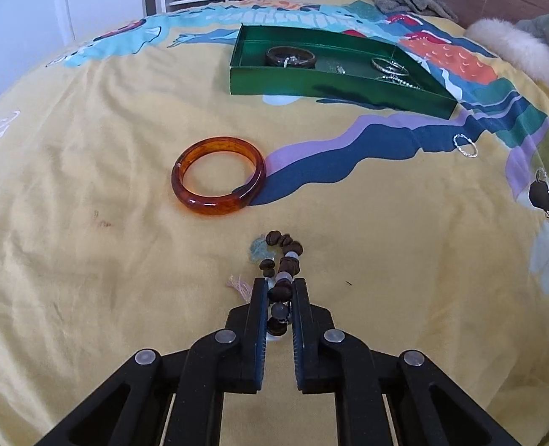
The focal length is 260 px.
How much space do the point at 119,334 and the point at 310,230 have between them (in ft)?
0.46

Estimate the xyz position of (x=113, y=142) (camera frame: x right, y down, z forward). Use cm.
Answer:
(-16.0, -7.8, 21.3)

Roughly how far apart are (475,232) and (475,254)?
0.03 m

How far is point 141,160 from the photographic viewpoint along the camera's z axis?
0.20m

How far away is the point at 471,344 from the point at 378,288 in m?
0.08

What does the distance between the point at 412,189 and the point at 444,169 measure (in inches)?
2.69

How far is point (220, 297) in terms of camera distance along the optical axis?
14.5 cm

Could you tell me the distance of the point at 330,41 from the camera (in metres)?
0.38

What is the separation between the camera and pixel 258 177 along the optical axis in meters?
0.19

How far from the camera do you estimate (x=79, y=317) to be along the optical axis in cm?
12.2

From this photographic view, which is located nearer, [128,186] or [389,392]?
[389,392]

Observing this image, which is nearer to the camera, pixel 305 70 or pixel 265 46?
pixel 305 70

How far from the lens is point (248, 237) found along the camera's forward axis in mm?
170

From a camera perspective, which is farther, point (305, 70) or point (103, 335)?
point (305, 70)

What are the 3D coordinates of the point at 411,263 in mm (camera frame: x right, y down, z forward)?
(94, 28, 160)

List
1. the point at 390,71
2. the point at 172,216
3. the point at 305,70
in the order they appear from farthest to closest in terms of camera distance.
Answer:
the point at 390,71
the point at 305,70
the point at 172,216

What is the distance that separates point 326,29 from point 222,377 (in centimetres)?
62.3

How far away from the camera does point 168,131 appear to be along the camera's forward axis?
227mm

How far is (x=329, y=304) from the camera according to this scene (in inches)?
5.70

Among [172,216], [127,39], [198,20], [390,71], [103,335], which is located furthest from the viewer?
[198,20]

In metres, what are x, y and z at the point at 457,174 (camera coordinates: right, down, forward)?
(0.192, -0.050, 0.221)

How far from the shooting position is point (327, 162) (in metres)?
0.21

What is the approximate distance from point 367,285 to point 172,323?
0.12 meters
